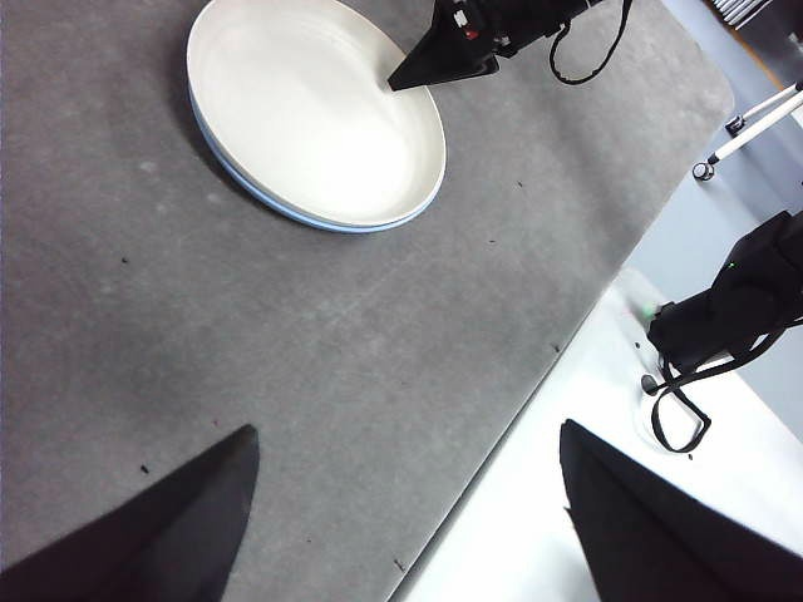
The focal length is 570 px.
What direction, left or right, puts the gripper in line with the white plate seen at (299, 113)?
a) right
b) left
b
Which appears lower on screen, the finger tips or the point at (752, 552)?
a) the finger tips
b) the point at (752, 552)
b
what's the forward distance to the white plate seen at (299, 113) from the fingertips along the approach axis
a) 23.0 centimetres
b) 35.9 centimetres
b
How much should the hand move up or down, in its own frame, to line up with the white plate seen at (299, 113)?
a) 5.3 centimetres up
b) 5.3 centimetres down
a
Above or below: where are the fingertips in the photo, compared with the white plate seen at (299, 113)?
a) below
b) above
a
